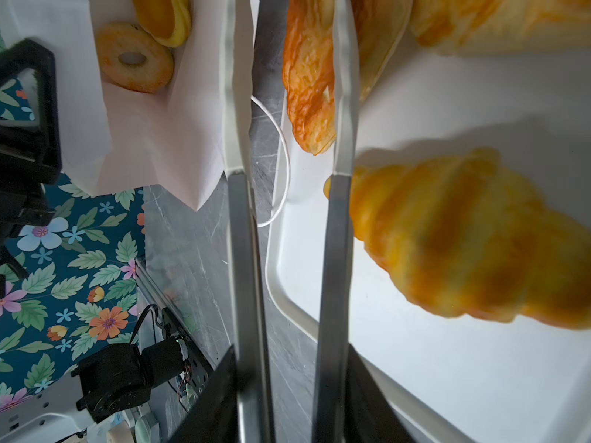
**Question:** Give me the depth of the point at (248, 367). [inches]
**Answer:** approx. 3.0 in

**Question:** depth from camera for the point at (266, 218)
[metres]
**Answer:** approx. 0.273 m

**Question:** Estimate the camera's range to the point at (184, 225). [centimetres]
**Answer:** approx. 42.8 cm

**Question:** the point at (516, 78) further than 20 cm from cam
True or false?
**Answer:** false

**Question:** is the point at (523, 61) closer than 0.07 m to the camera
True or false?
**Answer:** false

